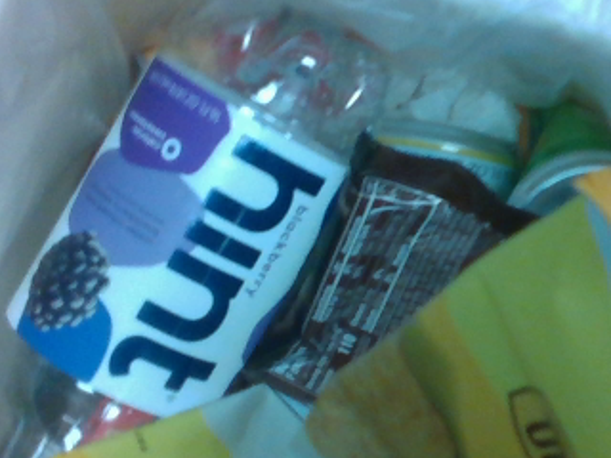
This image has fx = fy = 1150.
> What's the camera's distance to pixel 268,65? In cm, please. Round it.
~33 cm.
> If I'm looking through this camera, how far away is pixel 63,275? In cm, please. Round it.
~33 cm.
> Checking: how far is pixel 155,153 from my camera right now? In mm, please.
~324 mm.
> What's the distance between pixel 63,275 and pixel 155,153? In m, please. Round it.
~0.04 m.
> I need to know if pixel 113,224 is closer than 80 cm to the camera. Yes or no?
Yes.
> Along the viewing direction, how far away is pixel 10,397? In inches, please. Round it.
~14 in.
